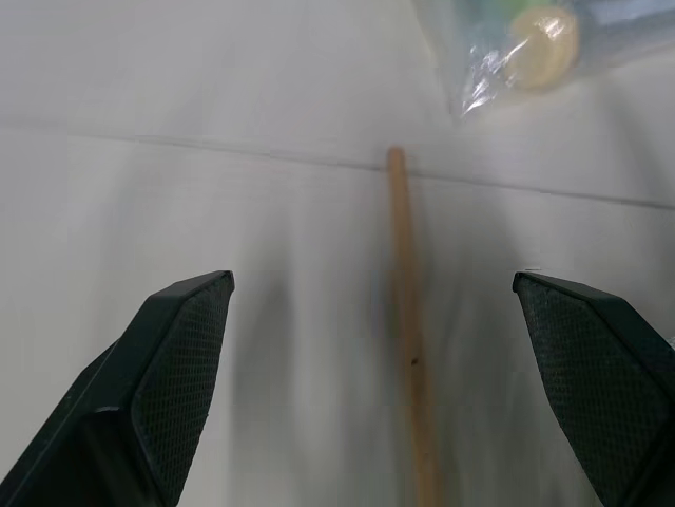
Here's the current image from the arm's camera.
Is the point at [652, 330] out past 5 in from the camera? Reply YES or NO. -> NO
Need the farther of the point at [462, 200] and the point at [295, 348] from the camera. -> point at [462, 200]
Tell me how far into the scene the point at [160, 359] sits, measured from the camera. In inches, please. Digits only. -> 2.5
How much distance separates the camera from the point at [516, 81], in inches? Digits only. -> 7.5
